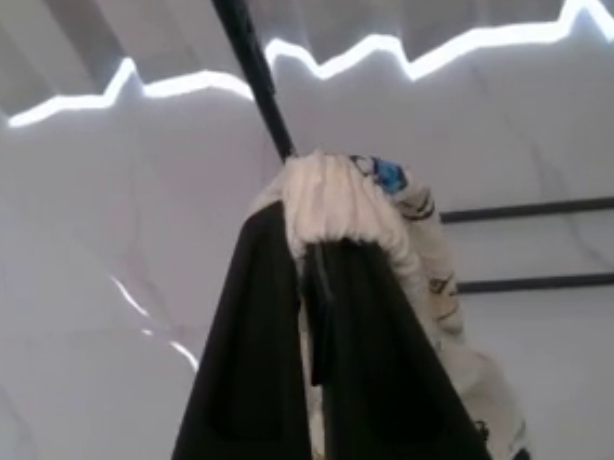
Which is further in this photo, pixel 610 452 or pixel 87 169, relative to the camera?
pixel 87 169

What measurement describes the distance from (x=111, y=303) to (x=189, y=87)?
1.725 ft

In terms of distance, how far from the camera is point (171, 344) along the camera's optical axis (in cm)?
128.7

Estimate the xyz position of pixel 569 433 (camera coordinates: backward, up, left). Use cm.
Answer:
(-107.6, -30.1, -38.4)

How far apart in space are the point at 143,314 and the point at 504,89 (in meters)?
0.828

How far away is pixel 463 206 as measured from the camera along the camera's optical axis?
1.316 meters

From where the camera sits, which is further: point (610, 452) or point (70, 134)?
point (70, 134)

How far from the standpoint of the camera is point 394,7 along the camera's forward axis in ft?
4.730

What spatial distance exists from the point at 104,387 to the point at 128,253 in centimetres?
27.8

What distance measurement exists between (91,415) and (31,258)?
1.284 feet

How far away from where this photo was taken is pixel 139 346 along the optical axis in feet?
4.259

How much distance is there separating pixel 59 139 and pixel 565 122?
1.066 m

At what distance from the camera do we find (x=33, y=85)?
1.614 m

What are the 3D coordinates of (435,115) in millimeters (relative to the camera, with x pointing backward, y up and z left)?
(-1431, 226, -249)

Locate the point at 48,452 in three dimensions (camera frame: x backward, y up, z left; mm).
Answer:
(-1229, -404, 468)

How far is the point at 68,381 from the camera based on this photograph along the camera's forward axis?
129.0 cm

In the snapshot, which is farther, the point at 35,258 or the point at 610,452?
the point at 35,258

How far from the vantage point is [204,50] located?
5.114 ft

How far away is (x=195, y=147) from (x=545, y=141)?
0.691 meters

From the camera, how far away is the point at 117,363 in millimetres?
1288

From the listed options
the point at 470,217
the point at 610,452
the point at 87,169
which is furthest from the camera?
the point at 87,169

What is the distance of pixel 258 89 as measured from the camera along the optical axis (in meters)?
0.832

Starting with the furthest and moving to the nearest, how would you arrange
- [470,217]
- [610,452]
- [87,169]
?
1. [87,169]
2. [470,217]
3. [610,452]
